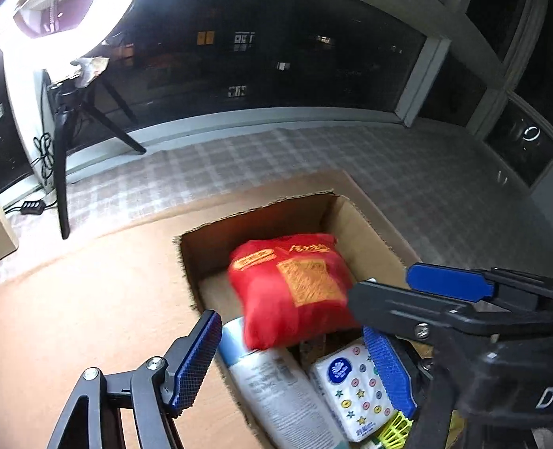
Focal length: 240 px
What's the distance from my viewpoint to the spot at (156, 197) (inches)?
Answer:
12.0
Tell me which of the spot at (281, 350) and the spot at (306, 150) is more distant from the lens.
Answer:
spot at (306, 150)
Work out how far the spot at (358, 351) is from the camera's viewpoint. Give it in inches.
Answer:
6.4
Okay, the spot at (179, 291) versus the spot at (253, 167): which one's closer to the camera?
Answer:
spot at (179, 291)
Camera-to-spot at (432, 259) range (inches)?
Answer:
12.1
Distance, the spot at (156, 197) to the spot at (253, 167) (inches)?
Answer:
5.9
